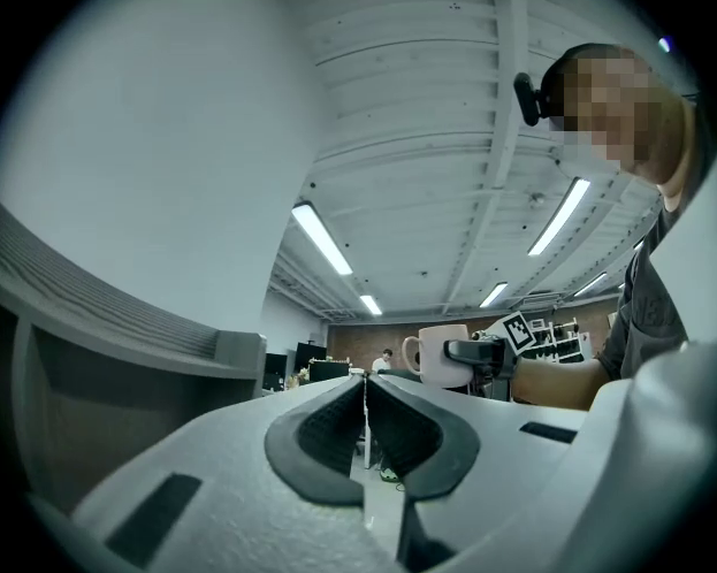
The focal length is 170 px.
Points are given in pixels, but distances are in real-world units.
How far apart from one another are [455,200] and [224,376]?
226.7 cm

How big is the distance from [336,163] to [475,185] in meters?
1.448

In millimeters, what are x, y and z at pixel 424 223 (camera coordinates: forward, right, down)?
(2096, 843, -811)

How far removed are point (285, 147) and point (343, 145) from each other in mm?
1112

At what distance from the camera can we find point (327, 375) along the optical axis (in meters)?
2.266

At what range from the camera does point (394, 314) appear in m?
4.741

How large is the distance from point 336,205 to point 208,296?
192.1 cm

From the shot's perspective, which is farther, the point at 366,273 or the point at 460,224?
the point at 366,273

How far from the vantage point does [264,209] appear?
1.329 feet

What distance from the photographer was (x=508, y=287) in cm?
352.4

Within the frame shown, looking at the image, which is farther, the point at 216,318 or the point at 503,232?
the point at 503,232

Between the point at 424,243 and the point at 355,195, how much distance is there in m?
1.255

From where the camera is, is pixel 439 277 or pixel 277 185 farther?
pixel 439 277

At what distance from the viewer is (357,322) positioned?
502.3cm

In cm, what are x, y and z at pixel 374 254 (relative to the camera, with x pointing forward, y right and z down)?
(276.5, 25.9, -51.1)

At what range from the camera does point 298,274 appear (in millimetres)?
3144

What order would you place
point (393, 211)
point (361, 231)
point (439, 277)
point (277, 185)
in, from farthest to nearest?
point (439, 277)
point (361, 231)
point (393, 211)
point (277, 185)

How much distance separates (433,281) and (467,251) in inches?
49.18

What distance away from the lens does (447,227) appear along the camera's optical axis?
2.098m

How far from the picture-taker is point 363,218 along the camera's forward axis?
207.7 cm

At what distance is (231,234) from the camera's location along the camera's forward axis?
12.26 inches

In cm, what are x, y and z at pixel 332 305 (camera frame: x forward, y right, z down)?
(441.9, -68.0, 48.9)

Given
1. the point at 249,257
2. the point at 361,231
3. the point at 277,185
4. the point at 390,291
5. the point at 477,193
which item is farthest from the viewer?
the point at 390,291
